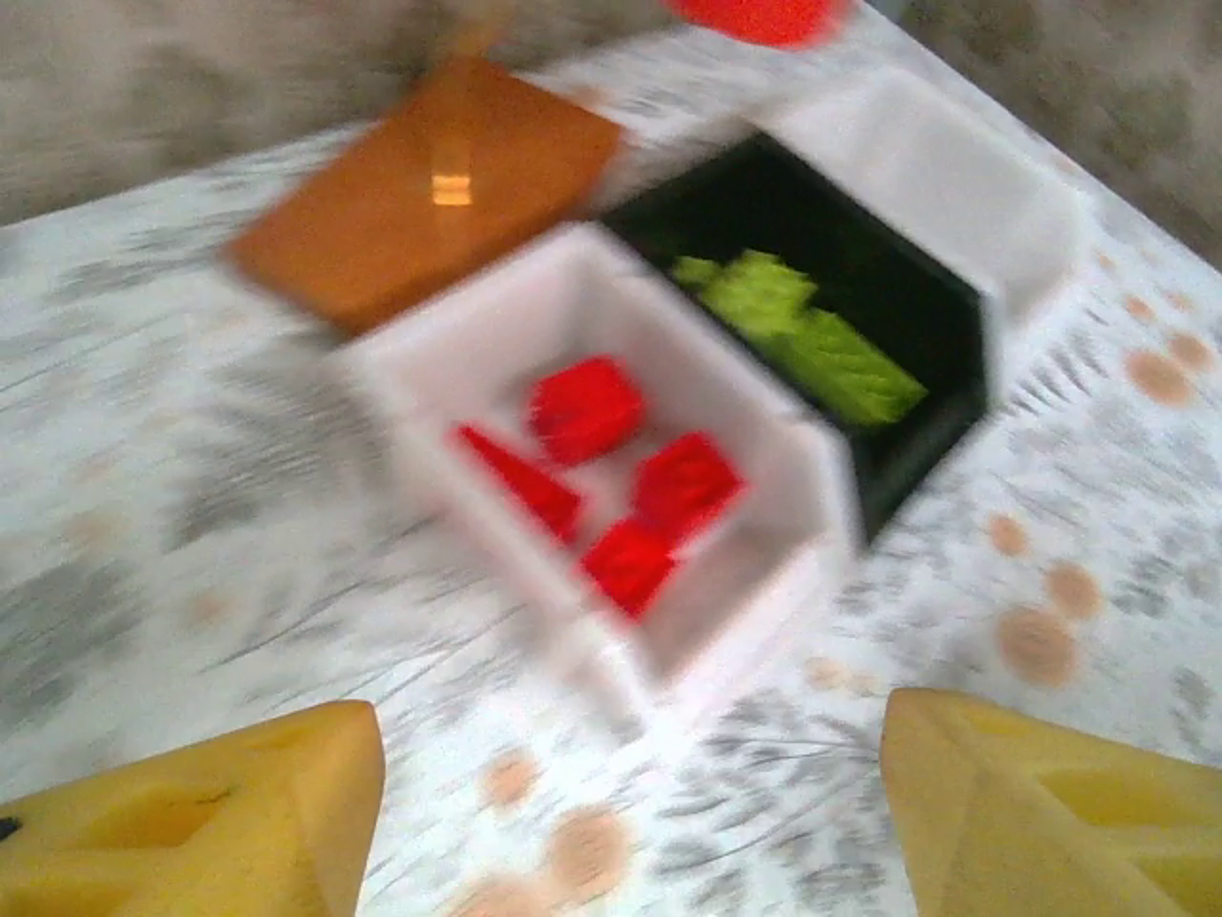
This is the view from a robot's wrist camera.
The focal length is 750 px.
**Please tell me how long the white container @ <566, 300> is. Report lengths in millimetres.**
Around 182 millimetres long.

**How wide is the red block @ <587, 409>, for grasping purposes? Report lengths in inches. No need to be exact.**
2 inches wide.

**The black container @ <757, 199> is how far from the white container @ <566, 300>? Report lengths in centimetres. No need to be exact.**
That's roughly 13 centimetres.

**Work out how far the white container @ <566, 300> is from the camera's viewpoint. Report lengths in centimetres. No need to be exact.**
The white container @ <566, 300> sits about 32 centimetres away.

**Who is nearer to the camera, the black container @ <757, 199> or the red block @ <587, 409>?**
Should be the red block.

